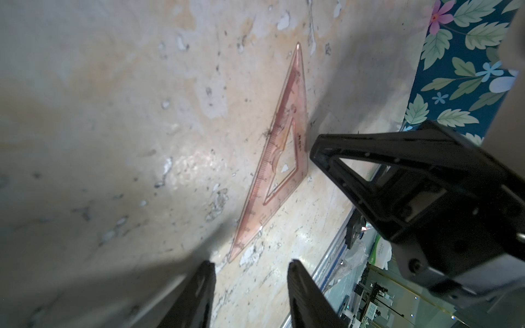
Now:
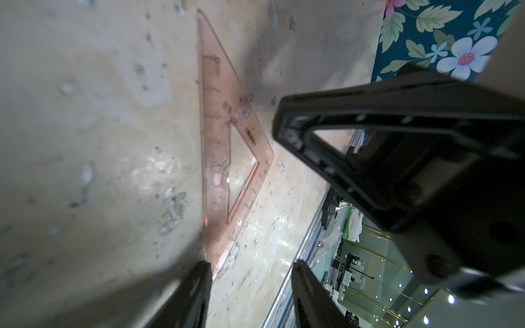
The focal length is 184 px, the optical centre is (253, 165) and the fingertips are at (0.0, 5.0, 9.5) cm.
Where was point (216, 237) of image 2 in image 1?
[244, 231]
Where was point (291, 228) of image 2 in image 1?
[313, 239]
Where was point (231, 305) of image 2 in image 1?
[252, 301]
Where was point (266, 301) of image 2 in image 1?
[283, 308]
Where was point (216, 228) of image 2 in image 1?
[246, 223]
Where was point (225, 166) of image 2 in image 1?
[260, 171]
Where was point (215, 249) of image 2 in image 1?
[243, 242]
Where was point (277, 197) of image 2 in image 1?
[302, 206]
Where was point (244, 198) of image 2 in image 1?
[273, 202]
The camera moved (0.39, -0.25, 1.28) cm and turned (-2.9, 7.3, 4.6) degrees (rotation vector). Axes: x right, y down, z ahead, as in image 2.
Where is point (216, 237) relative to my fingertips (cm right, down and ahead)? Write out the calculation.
Same point in image 1: (244, 231)
Lens distortion: small
With the camera's turn undone = (244, 231) rotated by (2.9, -7.3, -4.6) degrees = (226, 223)
Disparity in y = 223 − 237 = -14 px
Pixels from centre = 223 − 165 = 58 px
Depth = (focal length × move down − pixels from centre × move ahead) ÷ disparity = (184 × (-0.25) − 58 × 1.28) ÷ (-14) = (-46 − 74.24) ÷ (-14) = -120.24 ÷ (-14) = 8.6 cm
Right of the camera ≈ -1.7 cm
Down from the camera ≈ 3.2 cm
Offset = (right, down, depth) − fingertips = (-1.7, 3.2, 8.6) − (0.0, 5.0, 9.5) = (-1.7, -1.8, -0.9) cm
Between the fingers? no
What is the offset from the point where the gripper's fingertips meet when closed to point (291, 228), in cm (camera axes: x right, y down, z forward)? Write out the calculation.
Same point in image 1: (313, 239)
Lens distortion: small
With the camera's turn undone = (313, 239) rotated by (2.9, -7.3, -4.6) degrees = (292, 222)
Disparity in y = 222 − 228 = -6 px, too small to triangulate
Depth ≈ 19.5 cm
Right of the camera ≈ 4.1 cm
Down from the camera ≈ 6.3 cm
Offset = (right, down, depth) − fingertips = (4.1, 6.3, 19.5) − (0.0, 5.0, 9.5) = (4.1, 1.3, 10.0) cm
Between the fingers? no
